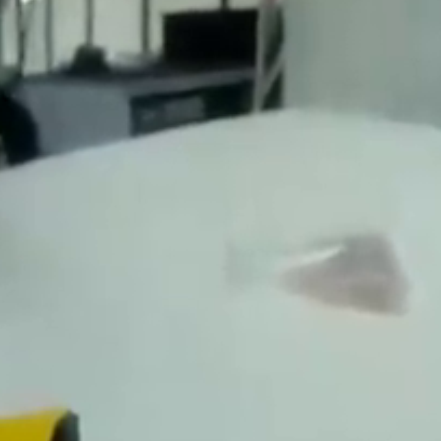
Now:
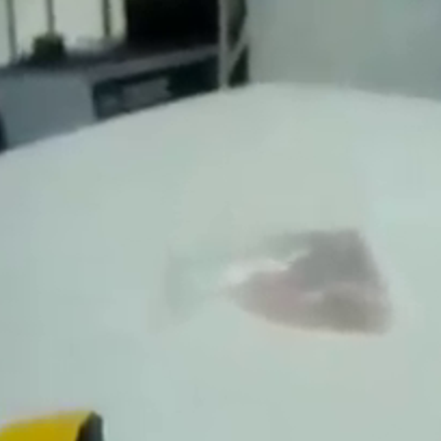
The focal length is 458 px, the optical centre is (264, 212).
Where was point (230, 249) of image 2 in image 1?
[273, 246]
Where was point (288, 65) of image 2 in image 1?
[322, 92]
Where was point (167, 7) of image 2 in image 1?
[205, 28]
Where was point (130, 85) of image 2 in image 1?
[168, 101]
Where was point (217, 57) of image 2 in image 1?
[252, 80]
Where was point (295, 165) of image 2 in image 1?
[328, 183]
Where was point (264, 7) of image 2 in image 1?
[301, 33]
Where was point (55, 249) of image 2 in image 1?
[120, 237]
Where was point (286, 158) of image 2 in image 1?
[321, 177]
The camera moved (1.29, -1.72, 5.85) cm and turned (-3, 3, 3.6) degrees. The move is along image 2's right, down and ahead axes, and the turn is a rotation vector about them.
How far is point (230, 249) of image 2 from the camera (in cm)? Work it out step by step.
In image 1: (273, 246)
Lens distortion: small
With the camera's turn undone = (273, 246) rotated by (3, -3, -3.6) degrees = (250, 222)
Shift in y = 222 - 249 = -27 px
Pixels from centre = 222 - 212 = 10 px
Depth = (focal length * move down - pixels from centre * move ahead) / shift = (458 * (-1.72) - 10 * 5.85) / (-27) = (-787.76 - 58.5) / (-27) = -846.26 / (-27) = 31.3 cm
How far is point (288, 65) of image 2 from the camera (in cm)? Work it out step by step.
In image 1: (322, 92)
Lens distortion: too large to triangulate
Depth ≈ 265.9 cm
